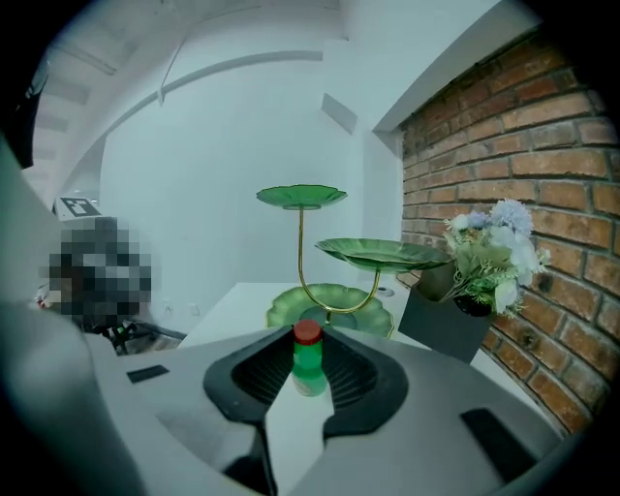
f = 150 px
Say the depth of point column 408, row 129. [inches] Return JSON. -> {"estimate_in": 18.6}
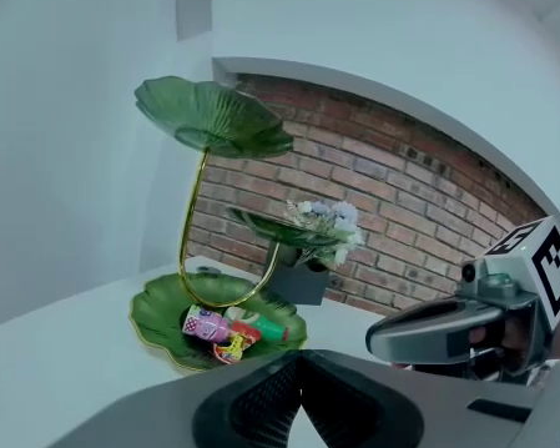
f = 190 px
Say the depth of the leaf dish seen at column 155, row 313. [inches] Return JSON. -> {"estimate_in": 8.3}
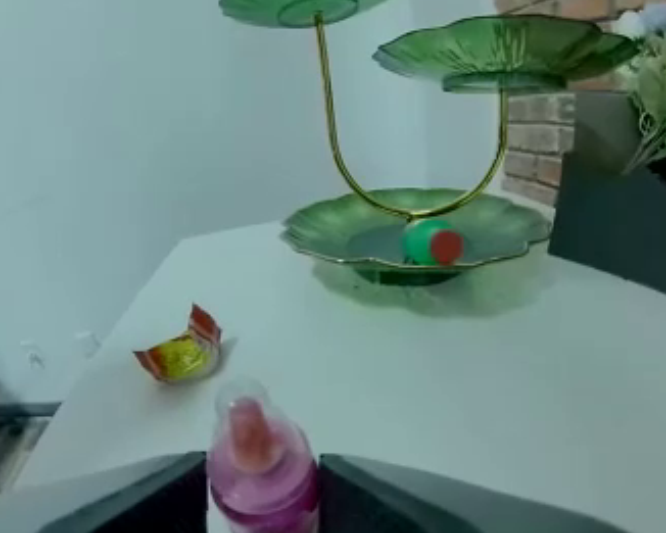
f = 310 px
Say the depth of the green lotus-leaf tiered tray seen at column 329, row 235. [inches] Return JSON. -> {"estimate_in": 13.5}
